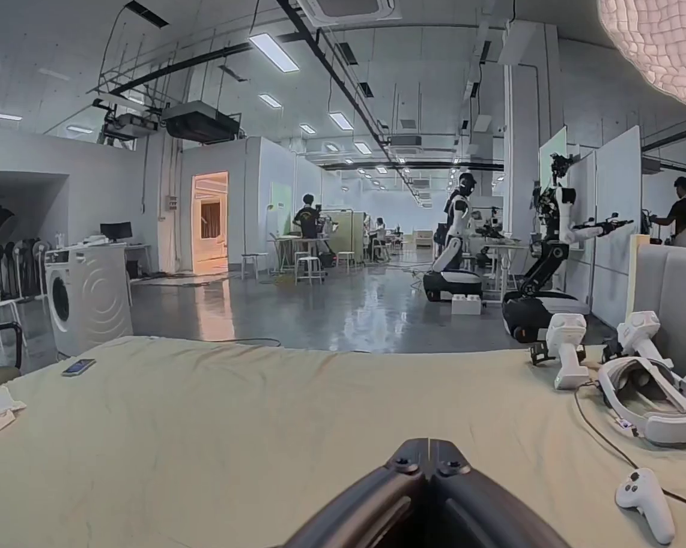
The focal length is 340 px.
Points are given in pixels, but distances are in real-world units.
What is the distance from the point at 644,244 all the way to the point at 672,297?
9.85 inches

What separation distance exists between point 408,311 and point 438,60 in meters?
5.421

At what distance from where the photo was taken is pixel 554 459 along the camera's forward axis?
425mm

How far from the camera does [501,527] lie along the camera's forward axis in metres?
0.054

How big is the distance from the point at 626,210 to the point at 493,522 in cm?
299.6

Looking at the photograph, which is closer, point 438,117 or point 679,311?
point 679,311

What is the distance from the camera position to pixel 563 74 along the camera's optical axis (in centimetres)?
499.3

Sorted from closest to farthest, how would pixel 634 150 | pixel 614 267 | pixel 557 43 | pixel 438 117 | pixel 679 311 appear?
pixel 679 311
pixel 634 150
pixel 614 267
pixel 557 43
pixel 438 117

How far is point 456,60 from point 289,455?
7.352 metres

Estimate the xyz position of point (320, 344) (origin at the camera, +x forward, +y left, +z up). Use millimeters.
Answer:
(2712, 191, -560)

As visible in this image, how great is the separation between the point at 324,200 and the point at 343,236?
42.31 inches

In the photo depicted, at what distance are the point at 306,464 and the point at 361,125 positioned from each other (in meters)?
7.740

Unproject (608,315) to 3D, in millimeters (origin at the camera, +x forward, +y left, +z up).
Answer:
(2360, -2320, -354)

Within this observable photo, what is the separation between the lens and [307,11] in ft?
9.830

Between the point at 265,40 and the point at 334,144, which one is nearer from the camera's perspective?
the point at 265,40

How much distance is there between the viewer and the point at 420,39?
5589 millimetres

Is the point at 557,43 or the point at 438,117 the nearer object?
the point at 557,43

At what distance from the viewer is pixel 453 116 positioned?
6.886 m

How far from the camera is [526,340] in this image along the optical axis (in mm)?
2297

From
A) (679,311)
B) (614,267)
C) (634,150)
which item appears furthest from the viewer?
(614,267)

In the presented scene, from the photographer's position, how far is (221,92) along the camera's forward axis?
21.441ft

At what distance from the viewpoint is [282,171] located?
7.655 meters

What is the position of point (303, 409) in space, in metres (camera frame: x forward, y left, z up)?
(0.702, 0.096, -0.286)
